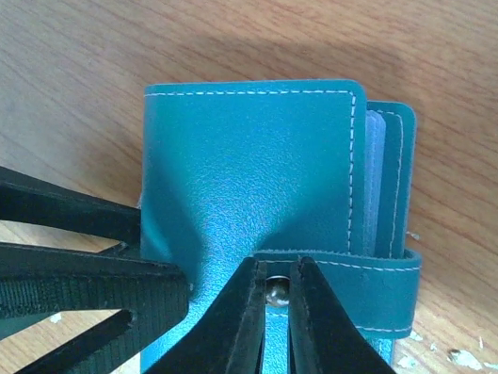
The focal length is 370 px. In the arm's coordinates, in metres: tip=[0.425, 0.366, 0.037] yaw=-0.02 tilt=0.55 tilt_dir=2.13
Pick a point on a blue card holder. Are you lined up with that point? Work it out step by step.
Blue card holder: pixel (278, 171)
Going straight down, the gripper lands at: (282, 271)
Offset right in the image ≈ -0.002 m
Offset up in the image ≈ 0.026 m
Image right, in the arm's axes = (cos(yaw), sin(yaw)) = (cos(-0.02), sin(-0.02)) = (1.000, -0.020)
Image up, in the arm's axes = (-sin(yaw), cos(yaw)) = (0.020, 1.000)
Move = offset right * image right + offset up * image up = -0.002 * (1.000, -0.020) + 0.026 * (0.020, 1.000) = (-0.001, 0.026) m
Target = tip + move = (0.425, 0.366) + (-0.001, 0.026) = (0.424, 0.392) m
Distance to move = sqrt((-0.001)^2 + 0.026^2) = 0.026 m
Lined up (within 0.02 m)? 0.026 >= 0.02, so no
